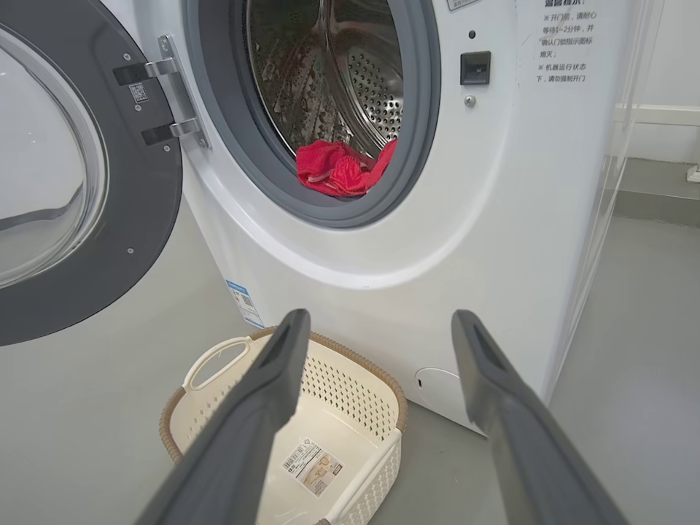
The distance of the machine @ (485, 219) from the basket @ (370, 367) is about 0.270 meters.
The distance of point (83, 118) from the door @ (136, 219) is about 0.138 meters.
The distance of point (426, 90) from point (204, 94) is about 0.341 meters.
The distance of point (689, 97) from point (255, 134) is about 1.120 meters.
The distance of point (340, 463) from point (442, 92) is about 0.503 meters.
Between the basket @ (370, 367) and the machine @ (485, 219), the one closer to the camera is the machine.
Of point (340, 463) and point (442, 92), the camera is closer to point (442, 92).
